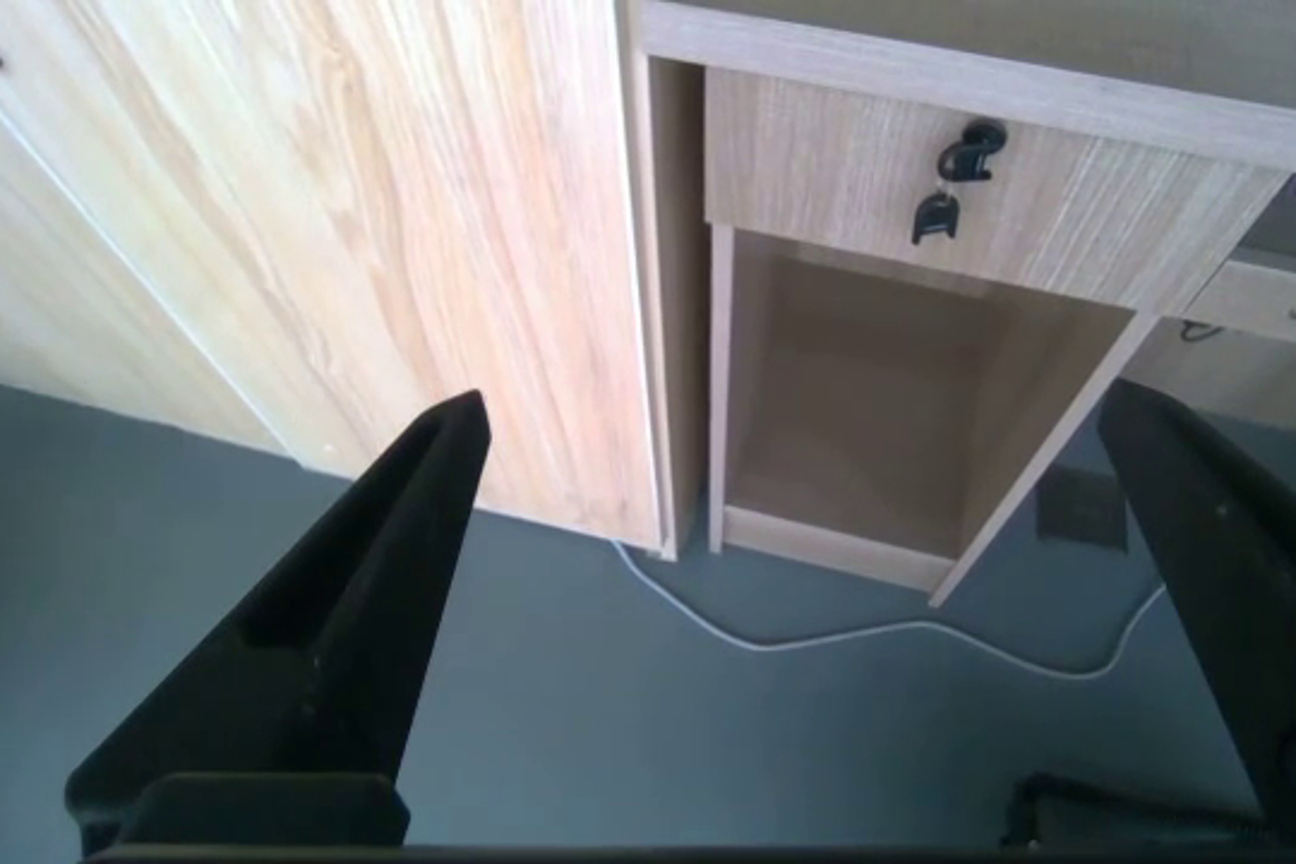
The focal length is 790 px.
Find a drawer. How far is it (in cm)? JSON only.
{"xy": [1105, 219], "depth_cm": 44.2}
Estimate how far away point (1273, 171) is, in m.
0.391
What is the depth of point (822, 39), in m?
0.363
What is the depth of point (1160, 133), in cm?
37.5
